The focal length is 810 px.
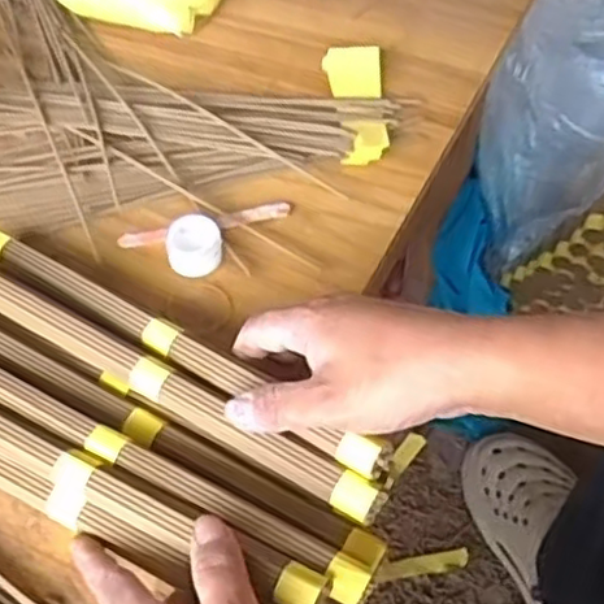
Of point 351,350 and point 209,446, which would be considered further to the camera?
point 209,446

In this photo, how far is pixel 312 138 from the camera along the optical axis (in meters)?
0.620

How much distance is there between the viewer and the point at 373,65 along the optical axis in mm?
664

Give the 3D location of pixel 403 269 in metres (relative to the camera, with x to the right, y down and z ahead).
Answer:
(0.127, -0.037, 1.072)

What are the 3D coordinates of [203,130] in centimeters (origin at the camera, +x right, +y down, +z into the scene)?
(-7.4, -12.3, 61.7)

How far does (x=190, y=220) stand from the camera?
0.553 metres

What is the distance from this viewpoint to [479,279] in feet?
3.040

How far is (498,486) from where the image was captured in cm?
85.2

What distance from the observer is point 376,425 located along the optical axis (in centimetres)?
40.2

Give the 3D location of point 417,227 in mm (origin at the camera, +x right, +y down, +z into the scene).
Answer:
(132, -81, 984)

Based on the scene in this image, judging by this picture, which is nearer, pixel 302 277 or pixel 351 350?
pixel 351 350

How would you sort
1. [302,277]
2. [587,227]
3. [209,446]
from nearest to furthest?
[209,446]
[302,277]
[587,227]

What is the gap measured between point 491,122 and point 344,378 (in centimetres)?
56.4

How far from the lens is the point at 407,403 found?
0.395 m

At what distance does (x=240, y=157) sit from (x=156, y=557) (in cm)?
31.3

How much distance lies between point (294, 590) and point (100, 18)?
20.77 inches

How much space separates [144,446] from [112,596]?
0.097m

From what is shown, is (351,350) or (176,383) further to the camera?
(176,383)

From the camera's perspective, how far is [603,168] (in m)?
0.846

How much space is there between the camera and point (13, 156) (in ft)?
2.017

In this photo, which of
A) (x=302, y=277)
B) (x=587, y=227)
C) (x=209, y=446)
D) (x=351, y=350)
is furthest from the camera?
(x=587, y=227)

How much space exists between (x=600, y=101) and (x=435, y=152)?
1.000 feet

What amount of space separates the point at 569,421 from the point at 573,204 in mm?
533
